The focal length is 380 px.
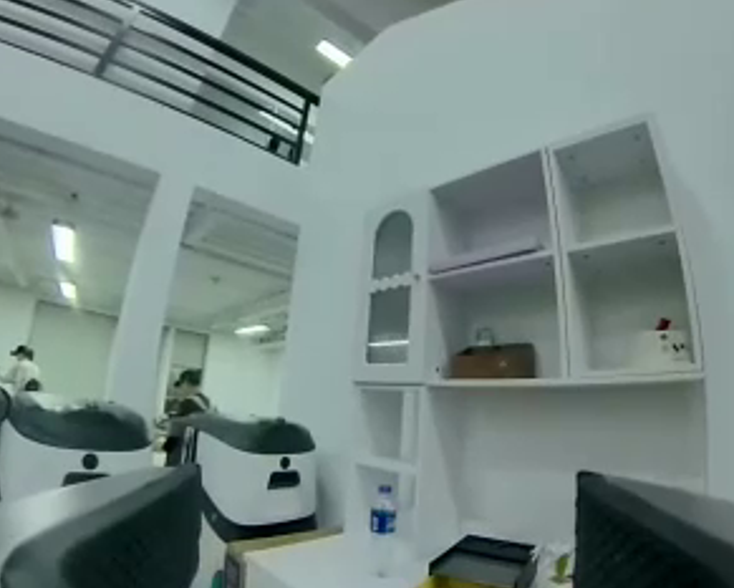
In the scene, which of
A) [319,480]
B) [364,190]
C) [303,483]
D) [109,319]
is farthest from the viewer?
[109,319]

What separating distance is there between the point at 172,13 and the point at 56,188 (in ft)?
5.953

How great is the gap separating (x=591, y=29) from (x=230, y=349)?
5813 millimetres

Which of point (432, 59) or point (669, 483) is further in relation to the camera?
point (432, 59)

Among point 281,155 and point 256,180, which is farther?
point 281,155

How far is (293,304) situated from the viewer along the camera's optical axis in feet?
7.952

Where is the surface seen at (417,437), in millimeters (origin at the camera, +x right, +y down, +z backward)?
(140, 408, -1035)

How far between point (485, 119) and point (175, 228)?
5.842ft

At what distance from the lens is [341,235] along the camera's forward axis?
2167 mm

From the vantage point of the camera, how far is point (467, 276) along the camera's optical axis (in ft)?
3.620

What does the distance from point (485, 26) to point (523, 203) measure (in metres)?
1.183

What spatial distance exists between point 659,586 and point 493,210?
1.351 m

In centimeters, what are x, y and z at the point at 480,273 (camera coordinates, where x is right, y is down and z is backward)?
(32.9, -5.7, -106.9)

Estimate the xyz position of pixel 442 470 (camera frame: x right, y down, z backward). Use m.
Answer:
(0.222, 0.528, -1.065)

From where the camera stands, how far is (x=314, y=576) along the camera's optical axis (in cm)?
81.6

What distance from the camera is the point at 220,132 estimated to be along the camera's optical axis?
233.9 cm

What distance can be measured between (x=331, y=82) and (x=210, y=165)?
141.5 cm

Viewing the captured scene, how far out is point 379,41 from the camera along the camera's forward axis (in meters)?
2.538

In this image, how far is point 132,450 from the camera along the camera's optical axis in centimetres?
114.8

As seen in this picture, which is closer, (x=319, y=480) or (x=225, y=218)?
(x=319, y=480)

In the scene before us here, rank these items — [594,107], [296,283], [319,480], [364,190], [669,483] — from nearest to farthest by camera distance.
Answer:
[669,483], [594,107], [319,480], [364,190], [296,283]

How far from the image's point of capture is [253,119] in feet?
9.145

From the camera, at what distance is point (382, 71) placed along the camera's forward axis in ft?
7.695
